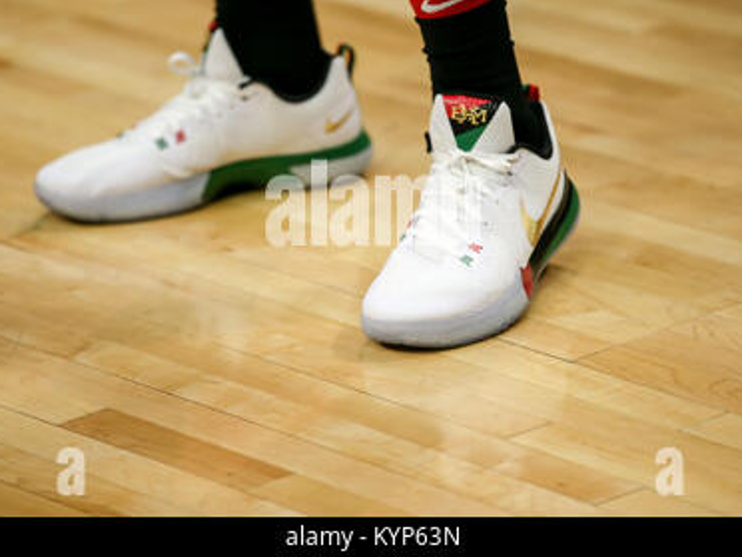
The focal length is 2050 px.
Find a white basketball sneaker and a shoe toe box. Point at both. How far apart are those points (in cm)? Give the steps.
White basketball sneaker: pixel (212, 144), depth ≈ 189.2 cm
Shoe toe box: pixel (429, 290), depth ≈ 164.0 cm
Gap in the image plane ≈ 23.2 cm
Depth gap = 189.2 - 164.0 = 25.2 cm
Distance = √(gap in the image plane² + depth gap²) = √(23.2² + 25.2²) = 34.3 cm
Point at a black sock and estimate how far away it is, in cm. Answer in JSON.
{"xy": [483, 64], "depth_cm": 168.1}
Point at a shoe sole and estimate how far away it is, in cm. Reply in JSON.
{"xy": [214, 186], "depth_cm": 190.5}
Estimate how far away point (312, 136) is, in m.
1.924
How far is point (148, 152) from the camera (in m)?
1.874
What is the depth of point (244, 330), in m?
1.687
